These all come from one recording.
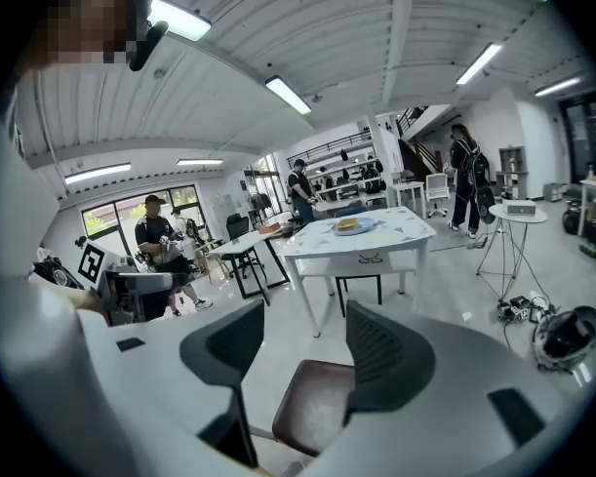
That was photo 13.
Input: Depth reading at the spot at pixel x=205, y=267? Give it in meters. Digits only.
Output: 3.06
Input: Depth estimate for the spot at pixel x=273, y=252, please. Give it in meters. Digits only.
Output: 1.80
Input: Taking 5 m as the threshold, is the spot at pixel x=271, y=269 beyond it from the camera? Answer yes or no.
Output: No.
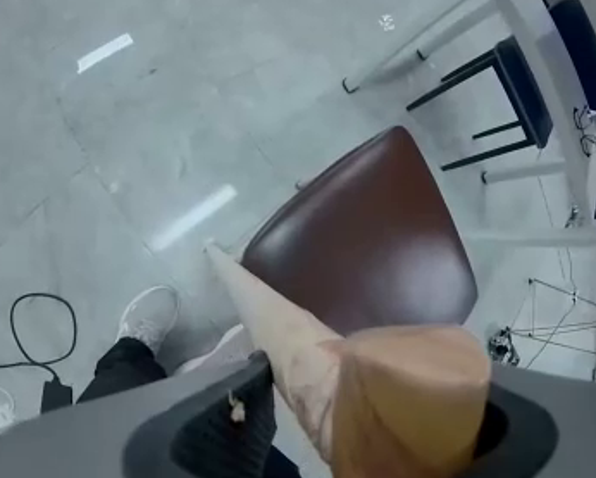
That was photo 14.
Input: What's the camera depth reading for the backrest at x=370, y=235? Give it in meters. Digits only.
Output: 0.35
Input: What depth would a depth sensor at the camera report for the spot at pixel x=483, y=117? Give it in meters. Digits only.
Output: 1.11
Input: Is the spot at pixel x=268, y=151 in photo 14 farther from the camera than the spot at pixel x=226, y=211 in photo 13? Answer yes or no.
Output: No.
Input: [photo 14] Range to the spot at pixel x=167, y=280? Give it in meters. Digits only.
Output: 0.66
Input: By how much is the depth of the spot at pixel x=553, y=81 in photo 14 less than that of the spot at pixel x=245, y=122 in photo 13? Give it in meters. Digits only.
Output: 2.12
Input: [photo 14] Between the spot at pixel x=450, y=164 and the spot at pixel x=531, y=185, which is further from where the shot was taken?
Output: spot at pixel x=531, y=185
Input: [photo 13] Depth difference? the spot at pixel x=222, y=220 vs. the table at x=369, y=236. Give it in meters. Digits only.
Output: 4.19
